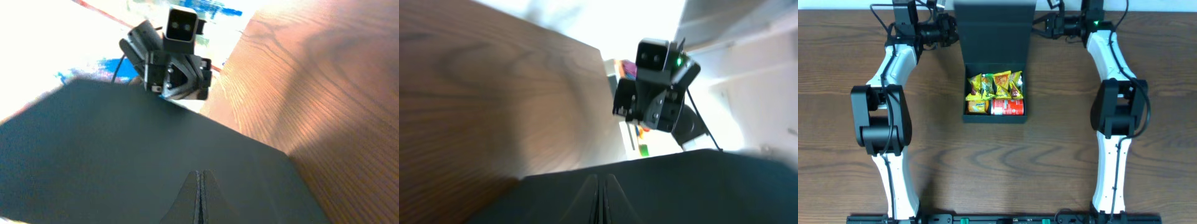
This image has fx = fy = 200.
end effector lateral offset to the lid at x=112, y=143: left by 3.1 inches
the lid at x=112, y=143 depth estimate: 7.2 inches
